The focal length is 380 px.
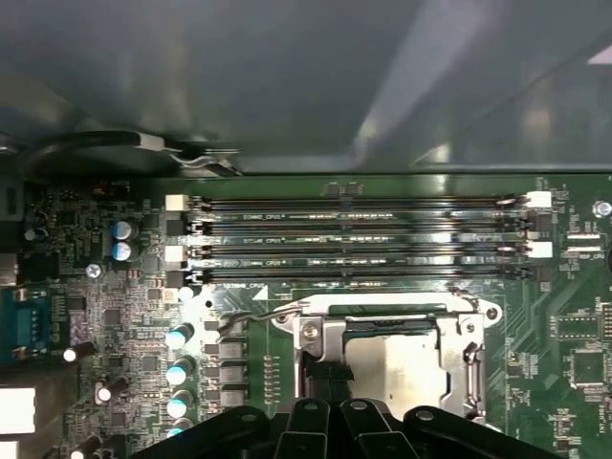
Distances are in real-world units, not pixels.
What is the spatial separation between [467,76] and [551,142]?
2.85 inches

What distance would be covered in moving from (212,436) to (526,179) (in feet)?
0.540

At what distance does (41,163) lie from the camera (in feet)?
0.367

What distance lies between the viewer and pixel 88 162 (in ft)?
0.466

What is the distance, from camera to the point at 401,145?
0.130 metres

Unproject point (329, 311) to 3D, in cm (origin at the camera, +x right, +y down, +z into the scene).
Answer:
(1.1, 3.4, 16.8)

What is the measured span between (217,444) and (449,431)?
0.061 metres

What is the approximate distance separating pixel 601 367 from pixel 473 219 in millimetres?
92

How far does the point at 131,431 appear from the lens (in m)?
0.168

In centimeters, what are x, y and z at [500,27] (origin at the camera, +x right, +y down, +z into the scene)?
(3.1, -3.2, 5.8)

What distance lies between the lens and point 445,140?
0.124 meters

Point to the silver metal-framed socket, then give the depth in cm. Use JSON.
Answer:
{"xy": [311, 330], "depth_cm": 16.6}

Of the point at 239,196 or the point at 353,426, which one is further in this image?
the point at 239,196

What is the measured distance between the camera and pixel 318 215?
6.65 inches

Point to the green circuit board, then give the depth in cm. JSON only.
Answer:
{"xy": [116, 306], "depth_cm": 16.9}

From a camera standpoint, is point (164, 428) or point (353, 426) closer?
point (353, 426)

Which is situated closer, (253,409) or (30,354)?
(253,409)

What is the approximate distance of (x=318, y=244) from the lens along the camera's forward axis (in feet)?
0.554

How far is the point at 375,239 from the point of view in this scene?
0.555 ft
